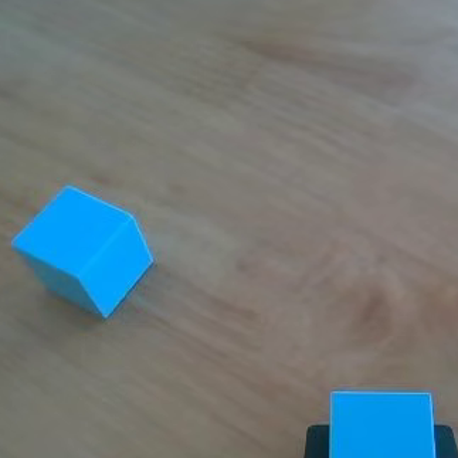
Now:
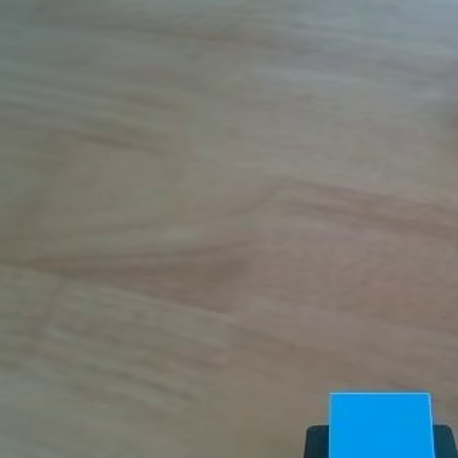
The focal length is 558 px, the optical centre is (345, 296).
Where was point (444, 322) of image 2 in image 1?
out of view
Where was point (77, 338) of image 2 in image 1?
[274, 94]
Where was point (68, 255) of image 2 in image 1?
[273, 41]
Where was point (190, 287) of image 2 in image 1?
[368, 81]
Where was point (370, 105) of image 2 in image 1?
out of view
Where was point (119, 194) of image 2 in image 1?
[318, 10]
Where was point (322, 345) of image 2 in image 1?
out of view
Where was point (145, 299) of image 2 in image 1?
[331, 81]
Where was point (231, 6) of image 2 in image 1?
out of view
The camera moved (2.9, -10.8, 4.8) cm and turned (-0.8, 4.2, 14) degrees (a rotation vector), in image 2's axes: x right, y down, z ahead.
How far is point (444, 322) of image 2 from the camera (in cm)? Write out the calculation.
In image 1: out of view, so can't triangulate
Depth ≈ 22.7 cm
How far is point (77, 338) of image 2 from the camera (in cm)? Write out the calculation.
In image 1: (274, 94)
Lens distortion: small
Corrected for the turn = (274, 94) rotated by (0.8, -4.2, -14) degrees = (183, 111)
Shift in y = 111 - 338 = -227 px
Pixels from centre = 111 - 296 = -185 px
Depth = (focal length * move down - pixels from centre * move ahead) / shift = (558 * (-10.8) - (-185) * 4.8) / (-227) = (-6026.4 - (-888)) / (-227) = -5138.4 / (-227) = 22.6 cm
